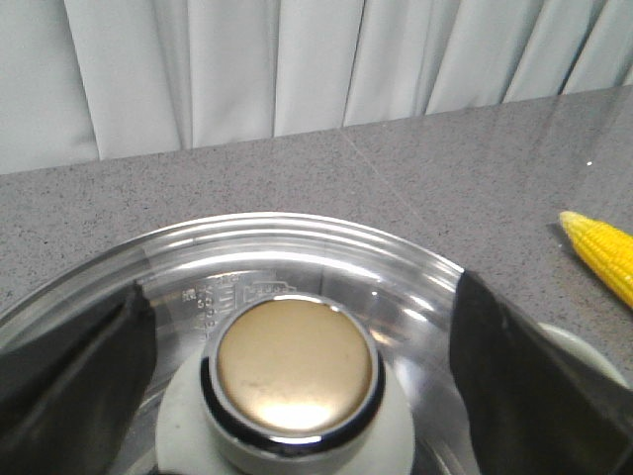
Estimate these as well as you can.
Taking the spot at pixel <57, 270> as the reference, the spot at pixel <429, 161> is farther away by 182 millimeters.
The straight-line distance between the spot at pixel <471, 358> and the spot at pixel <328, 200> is 389 millimeters.
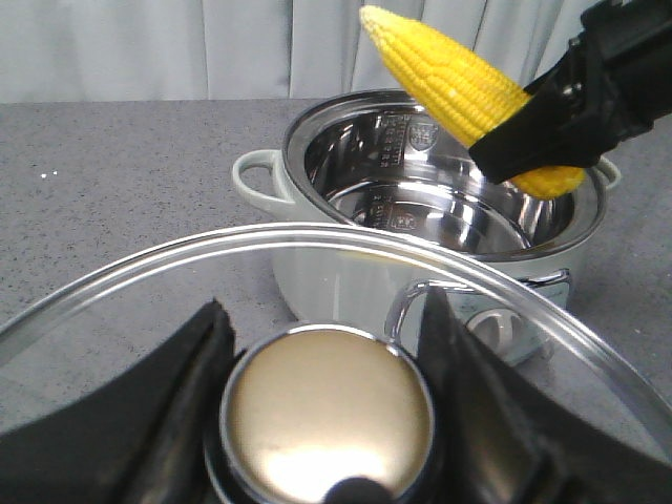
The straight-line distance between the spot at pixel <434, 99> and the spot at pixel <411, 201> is 168 millimeters.
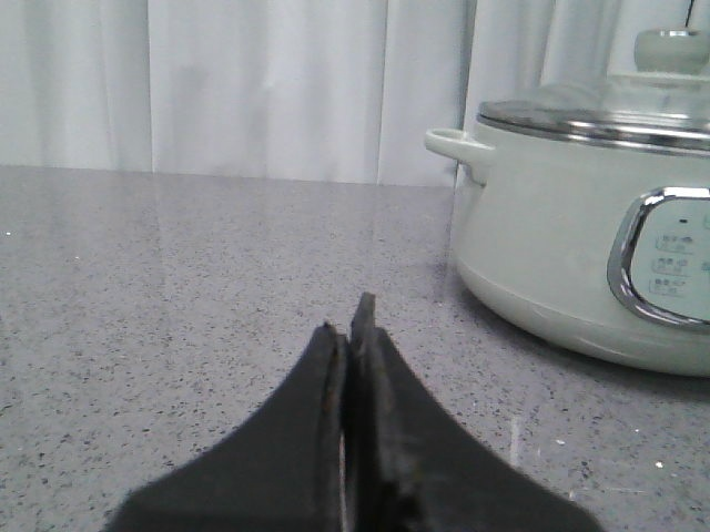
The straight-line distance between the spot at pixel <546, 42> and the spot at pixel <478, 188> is 469 millimeters.
